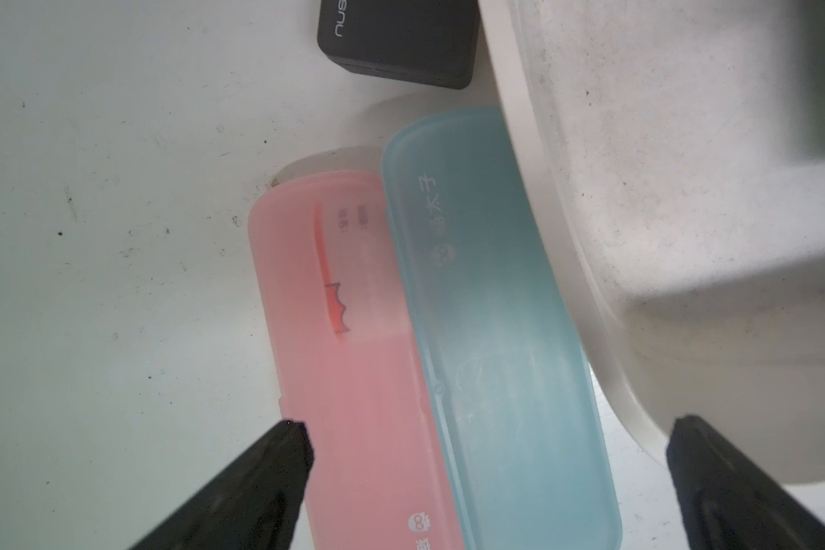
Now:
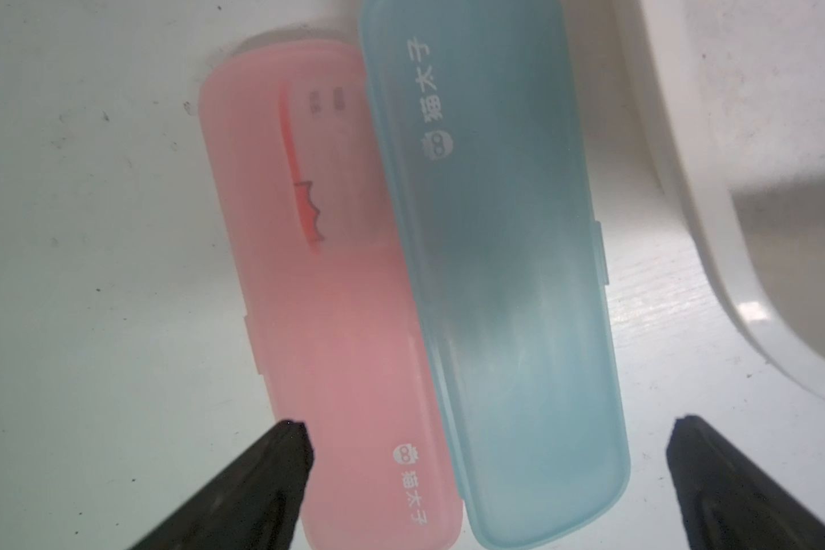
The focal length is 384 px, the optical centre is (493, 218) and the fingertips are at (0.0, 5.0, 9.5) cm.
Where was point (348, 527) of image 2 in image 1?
out of view
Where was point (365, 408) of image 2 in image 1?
[382, 479]
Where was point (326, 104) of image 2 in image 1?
[352, 219]
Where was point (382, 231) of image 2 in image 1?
[398, 323]
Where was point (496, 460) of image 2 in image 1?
[500, 525]
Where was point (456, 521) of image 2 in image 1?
out of view
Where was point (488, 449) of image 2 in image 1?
[493, 515]
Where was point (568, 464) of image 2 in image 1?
[565, 527]
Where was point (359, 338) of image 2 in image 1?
[378, 416]
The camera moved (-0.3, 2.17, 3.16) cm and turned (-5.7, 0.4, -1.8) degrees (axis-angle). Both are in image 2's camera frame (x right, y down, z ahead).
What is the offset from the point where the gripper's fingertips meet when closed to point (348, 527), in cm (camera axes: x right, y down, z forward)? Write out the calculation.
Match in image 1: out of view, so can't triangulate
Estimated depth ~ 17.1 cm
Right of the camera ~ -6.5 cm
Down from the camera ~ 12.9 cm
From the fingertips = (right, down, depth) - fingertips = (-6.5, 12.9, 17.1) - (0.0, 5.0, 9.5) = (-6.5, 7.9, 7.6) cm
Between the fingers? no
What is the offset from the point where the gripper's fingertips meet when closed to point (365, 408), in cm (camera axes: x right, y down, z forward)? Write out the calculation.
Match in image 1: (382, 479)
Lens distortion: small, but non-square pixels can throw off triangulation
Estimated depth ~ 16.3 cm
Right of the camera ~ -5.4 cm
Down from the camera ~ 7.6 cm
From the fingertips = (right, down, depth) - fingertips = (-5.4, 7.6, 16.3) - (0.0, 5.0, 9.5) = (-5.4, 2.6, 6.8) cm
Between the fingers? no
